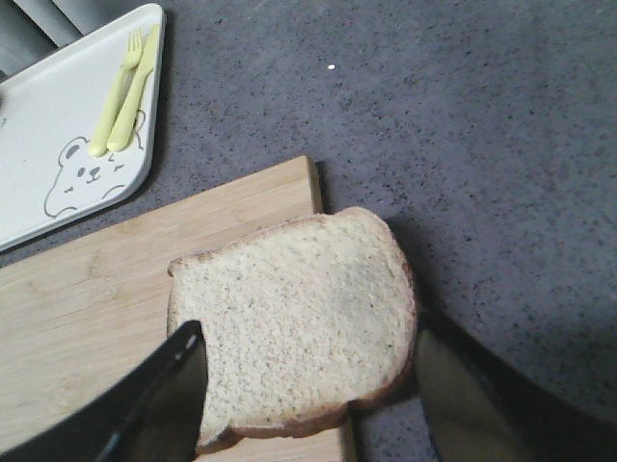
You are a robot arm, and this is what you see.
<question>Would a straight-line move of 10 inches from the gripper's fingertips be too short to reach the white tray at (52, 183)? Yes or no?</question>
<answer>yes</answer>
<question>Quick one: is the bread farther from the lens than the white tray at (52, 183), or closer?</question>
<answer>closer</answer>
<question>in the picture, is the white tray at (52, 183) down or up relative to the bread?</question>
<answer>up</answer>
